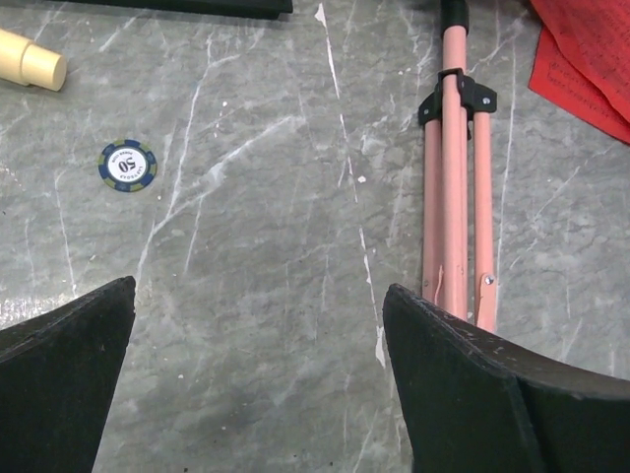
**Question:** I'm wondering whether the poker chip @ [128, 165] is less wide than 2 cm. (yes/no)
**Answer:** no

